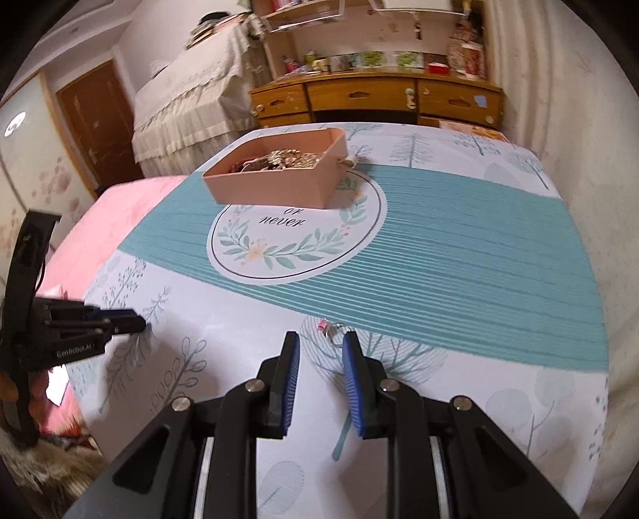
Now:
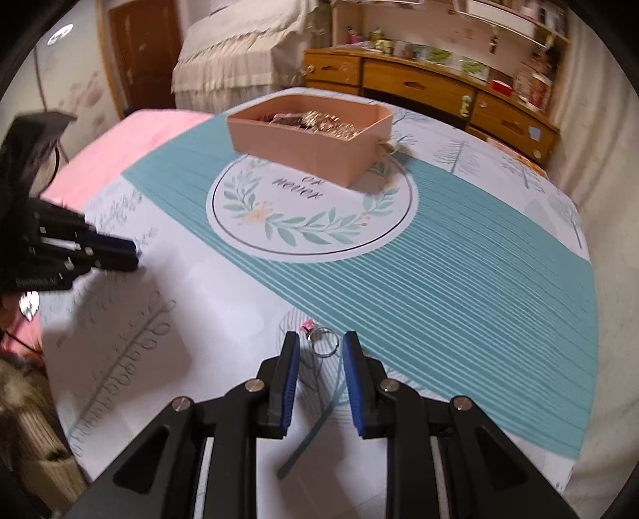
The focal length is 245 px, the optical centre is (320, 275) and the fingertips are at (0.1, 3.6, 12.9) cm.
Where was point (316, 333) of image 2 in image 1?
[331, 329]
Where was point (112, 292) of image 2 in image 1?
[143, 349]
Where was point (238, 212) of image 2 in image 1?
[238, 255]
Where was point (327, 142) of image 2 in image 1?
[295, 174]
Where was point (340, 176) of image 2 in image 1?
[315, 200]
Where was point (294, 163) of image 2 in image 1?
[273, 201]
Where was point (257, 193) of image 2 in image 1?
[249, 234]
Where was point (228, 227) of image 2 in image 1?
[234, 269]
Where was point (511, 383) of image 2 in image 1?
[515, 322]
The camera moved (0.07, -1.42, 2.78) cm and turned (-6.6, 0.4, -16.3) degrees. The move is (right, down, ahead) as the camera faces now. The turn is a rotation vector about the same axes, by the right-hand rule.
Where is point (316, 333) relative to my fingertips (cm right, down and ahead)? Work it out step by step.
Match in image 1: (331, 329)
Lens distortion: small
Without the rotation = (331, 329) rotated by (6.6, -0.4, 16.3) degrees = (318, 301)
Parallax in y = 301 - 333 = -32 px
Pixels from centre = 301 - 275 = 26 px
Depth = (focal length * move down - pixels from centre * move ahead) / parallax = (245 * (-1.42) - 26 * 2.78) / (-32) = (-347.9 - 72.28) / (-32) = -420.18 / (-32) = 13.1 cm
Right of the camera = (x - centre x) * depth / focal length = (316 - 320) * 13.1 / 245 = -0.2 cm
Down from the camera = (y - centre y) * depth / focal length = (333 - 275) * 13.1 / 245 = 3.1 cm
From the fingertips = (right, down, depth) - fingertips = (-0.2, 3.1, 13.1) - (0.1, 3.6, 12.9) = (-0.3, -0.5, 0.2) cm
Is that point where the fingertips would close? yes
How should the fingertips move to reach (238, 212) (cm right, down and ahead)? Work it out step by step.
Match in image 1: (238, 255)
Lens distortion: small
Without the rotation = (238, 255) rotated by (6.6, -0.4, 16.3) degrees = (247, 203)
Parallax in x = 247 - 238 = 9 px, too small to triangulate
Estimated depth ≈ 19.8 cm
Right of the camera ≈ -7.1 cm
Down from the camera ≈ -5.4 cm
From the fingertips = (right, down, depth) - fingertips = (-7.1, -5.4, 19.8) - (0.1, 3.6, 12.9) = (-7.2, -9.0, 6.9) cm
Is that point where the fingertips would close? no
